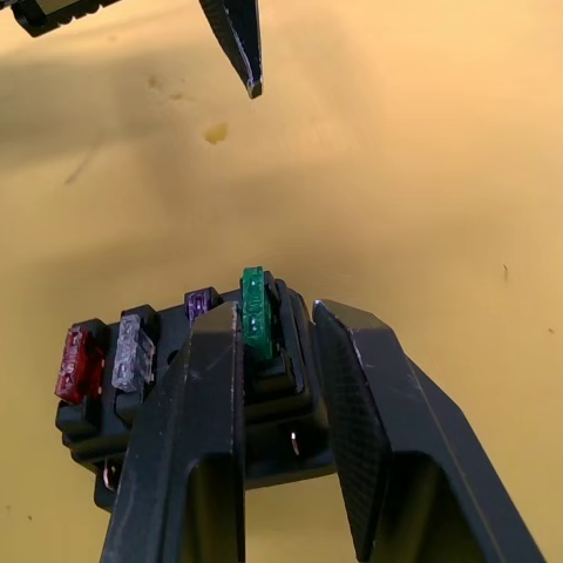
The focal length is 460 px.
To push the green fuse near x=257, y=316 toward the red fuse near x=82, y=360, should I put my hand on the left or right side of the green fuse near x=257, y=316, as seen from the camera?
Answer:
right
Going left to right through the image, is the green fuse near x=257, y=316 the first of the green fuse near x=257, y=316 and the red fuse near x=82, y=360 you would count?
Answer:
no
